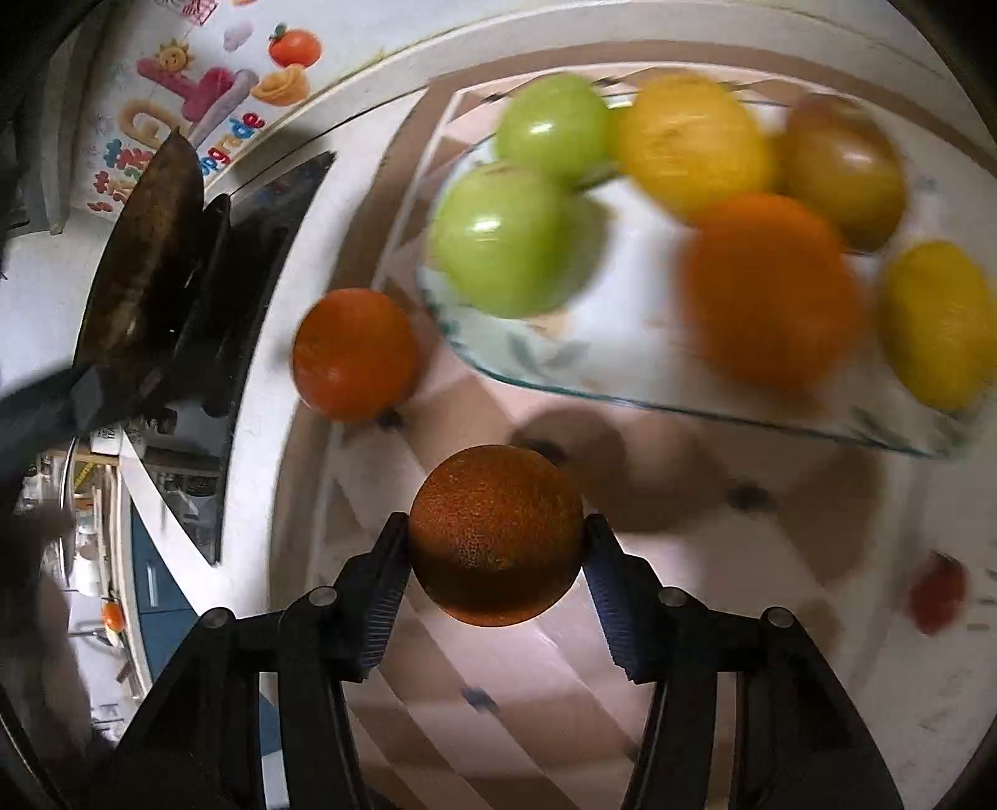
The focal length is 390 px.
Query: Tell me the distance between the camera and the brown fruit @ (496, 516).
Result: Roughly 9.1 cm.
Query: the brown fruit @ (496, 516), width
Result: Roughly 4.6 cm.
